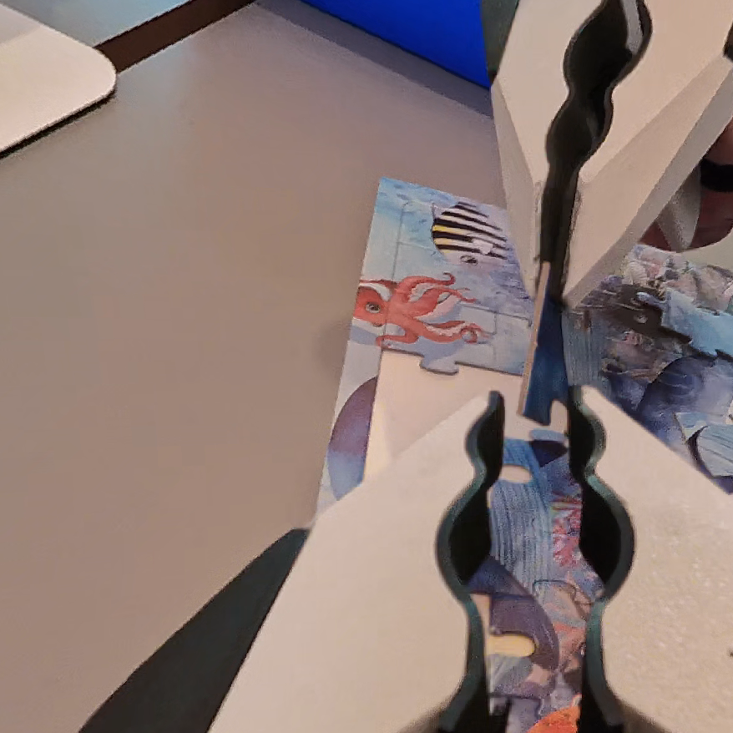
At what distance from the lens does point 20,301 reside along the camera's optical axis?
0.28 meters

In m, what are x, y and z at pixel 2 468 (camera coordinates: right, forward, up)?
(-0.103, 0.234, -0.034)

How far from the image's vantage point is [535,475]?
24.9 cm

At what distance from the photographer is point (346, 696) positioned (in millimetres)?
69

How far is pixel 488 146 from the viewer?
0.40 meters

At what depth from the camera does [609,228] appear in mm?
144

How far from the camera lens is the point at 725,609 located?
69mm

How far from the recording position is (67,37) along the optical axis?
0.39m

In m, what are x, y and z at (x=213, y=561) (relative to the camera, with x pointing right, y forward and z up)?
(-0.043, 0.218, -0.061)

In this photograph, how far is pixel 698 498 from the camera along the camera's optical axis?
89mm

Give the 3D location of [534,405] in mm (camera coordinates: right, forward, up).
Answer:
(38, 145, -9)

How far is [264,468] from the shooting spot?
0.24 m
